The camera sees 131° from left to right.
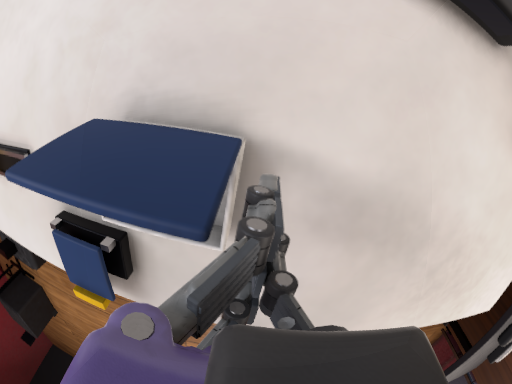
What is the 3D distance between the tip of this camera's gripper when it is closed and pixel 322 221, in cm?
13.3

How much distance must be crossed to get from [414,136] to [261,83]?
0.19 metres

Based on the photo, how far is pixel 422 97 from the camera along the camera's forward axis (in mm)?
195

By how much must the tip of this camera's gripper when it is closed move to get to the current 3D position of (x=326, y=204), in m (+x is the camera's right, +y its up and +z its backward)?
(0.078, 0.013, -0.100)

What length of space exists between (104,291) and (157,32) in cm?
36.0

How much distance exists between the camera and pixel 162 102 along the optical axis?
0.21m

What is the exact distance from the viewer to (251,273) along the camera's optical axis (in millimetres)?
84

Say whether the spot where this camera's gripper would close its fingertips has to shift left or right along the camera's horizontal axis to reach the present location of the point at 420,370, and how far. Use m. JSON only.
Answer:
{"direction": "right", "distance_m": 0.016}

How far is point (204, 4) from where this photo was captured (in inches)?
6.70

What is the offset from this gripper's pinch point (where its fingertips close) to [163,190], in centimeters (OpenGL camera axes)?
(-4.8, 2.8, 5.2)

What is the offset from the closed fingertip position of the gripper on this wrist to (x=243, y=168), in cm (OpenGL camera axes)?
(-1.8, 5.3, -8.8)

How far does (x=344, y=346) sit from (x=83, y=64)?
33.7cm

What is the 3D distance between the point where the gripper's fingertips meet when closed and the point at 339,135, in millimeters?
139

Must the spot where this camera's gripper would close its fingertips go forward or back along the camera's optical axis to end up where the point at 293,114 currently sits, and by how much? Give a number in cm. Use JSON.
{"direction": "forward", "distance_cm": 6.3}

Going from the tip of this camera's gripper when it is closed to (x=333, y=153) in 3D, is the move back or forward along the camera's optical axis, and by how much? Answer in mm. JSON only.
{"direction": "forward", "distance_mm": 77}

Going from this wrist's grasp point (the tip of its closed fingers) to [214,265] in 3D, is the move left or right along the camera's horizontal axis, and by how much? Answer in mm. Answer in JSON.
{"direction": "left", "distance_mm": 16}

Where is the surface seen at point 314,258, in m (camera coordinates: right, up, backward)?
(0.078, -0.089, -0.283)

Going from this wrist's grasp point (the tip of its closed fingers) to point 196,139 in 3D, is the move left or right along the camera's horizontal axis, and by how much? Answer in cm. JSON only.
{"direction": "left", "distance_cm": 4.8}

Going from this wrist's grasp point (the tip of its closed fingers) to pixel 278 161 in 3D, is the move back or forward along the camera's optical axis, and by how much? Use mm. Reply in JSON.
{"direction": "forward", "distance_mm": 83}

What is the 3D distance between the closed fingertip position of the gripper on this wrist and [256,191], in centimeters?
4.5
